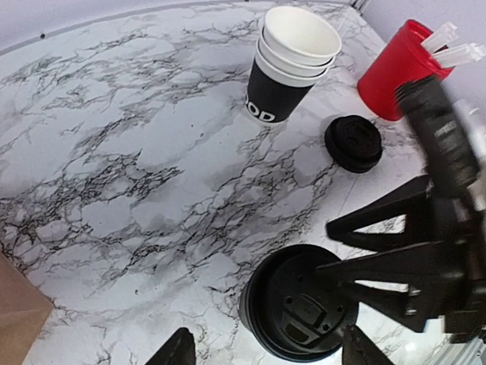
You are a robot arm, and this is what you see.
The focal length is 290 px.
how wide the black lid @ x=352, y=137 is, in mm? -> around 88 mm
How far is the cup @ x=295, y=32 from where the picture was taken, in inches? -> around 11.7 in
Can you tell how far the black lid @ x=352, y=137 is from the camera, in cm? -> around 39.0 cm
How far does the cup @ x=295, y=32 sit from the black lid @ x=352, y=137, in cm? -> around 16.6 cm
